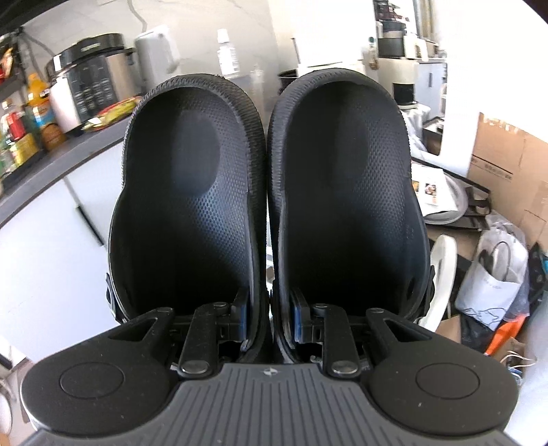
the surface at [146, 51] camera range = 59.5 cm
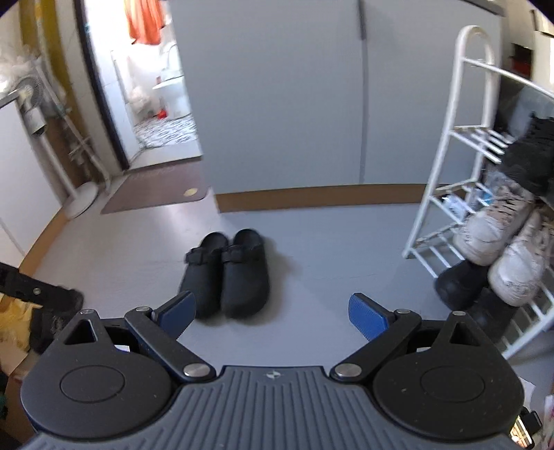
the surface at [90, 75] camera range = 91.2 cm
